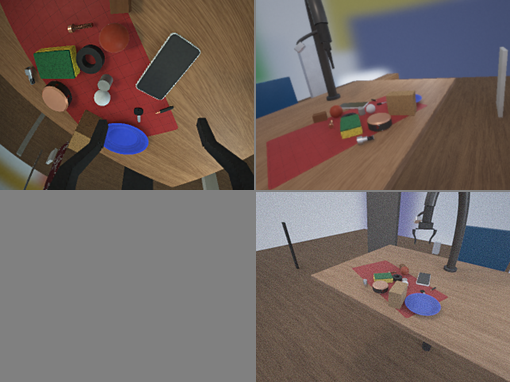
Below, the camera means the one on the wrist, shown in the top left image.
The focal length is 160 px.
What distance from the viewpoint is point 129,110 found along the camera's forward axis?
415 mm

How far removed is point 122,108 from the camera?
1.355 feet

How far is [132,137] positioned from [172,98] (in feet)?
0.614

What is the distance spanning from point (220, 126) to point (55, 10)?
53.4 cm

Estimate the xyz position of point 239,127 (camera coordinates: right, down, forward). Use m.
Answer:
(0.357, 0.109, 0.397)

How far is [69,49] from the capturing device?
306 millimetres

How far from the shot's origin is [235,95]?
13.07 inches

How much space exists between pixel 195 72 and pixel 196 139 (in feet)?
0.820

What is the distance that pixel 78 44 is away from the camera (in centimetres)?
32.3

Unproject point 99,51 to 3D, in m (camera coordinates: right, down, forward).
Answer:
(-0.058, -0.090, 0.315)

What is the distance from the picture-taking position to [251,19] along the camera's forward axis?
21.8 centimetres

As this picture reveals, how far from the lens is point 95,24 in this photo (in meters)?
0.291

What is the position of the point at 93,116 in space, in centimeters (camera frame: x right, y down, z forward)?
(-9.5, 6.1, 43.4)

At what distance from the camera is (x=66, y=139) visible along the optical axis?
2196 mm

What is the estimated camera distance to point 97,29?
0.298 metres
